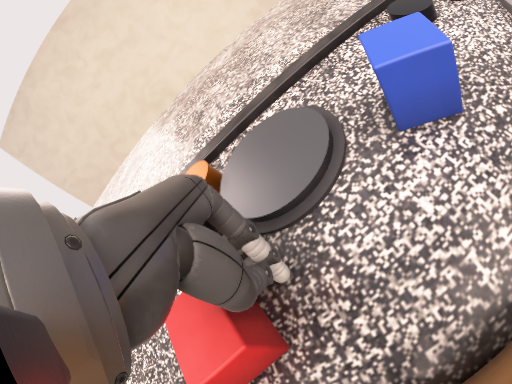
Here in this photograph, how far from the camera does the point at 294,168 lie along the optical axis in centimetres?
17.6

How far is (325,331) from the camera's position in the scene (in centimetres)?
11.4

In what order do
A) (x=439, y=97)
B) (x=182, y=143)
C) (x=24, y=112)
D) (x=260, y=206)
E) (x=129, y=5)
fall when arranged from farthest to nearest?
(x=24, y=112)
(x=129, y=5)
(x=182, y=143)
(x=260, y=206)
(x=439, y=97)

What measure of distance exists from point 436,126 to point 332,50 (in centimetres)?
17.7

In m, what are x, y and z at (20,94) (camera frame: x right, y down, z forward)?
(-4.781, -1.980, 3.050)

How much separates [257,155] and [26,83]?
226.38 inches

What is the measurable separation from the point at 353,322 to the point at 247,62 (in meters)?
0.443

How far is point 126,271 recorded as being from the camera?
51 millimetres

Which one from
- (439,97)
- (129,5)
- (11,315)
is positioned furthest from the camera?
(129,5)

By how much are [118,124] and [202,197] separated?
17.080ft

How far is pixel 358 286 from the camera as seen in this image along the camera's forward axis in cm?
11.6

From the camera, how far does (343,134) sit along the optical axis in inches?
6.74

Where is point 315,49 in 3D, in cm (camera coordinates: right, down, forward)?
(7.0, -16.9, 25.1)

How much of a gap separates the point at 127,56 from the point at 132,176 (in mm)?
4418

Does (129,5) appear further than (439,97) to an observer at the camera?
Yes

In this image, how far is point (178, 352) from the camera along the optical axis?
0.118 metres

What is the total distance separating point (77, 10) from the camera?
8.826ft

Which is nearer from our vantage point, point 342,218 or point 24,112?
point 342,218

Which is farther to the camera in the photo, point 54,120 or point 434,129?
point 54,120

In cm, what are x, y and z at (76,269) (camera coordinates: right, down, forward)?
(-3.3, 1.4, 3.6)

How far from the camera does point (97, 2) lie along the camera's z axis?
2763mm

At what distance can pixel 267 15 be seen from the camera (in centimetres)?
56.4

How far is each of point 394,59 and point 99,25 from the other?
16.535ft
